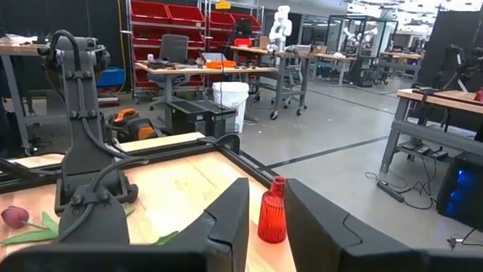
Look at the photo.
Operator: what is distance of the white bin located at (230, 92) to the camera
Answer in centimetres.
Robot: 313.4 centimetres.
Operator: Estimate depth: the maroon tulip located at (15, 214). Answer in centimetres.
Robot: 51.2 centimetres.
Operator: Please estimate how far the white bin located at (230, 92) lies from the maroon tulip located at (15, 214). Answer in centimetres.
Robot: 272.7 centimetres.
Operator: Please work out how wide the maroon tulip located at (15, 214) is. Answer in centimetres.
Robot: 4.3 centimetres.
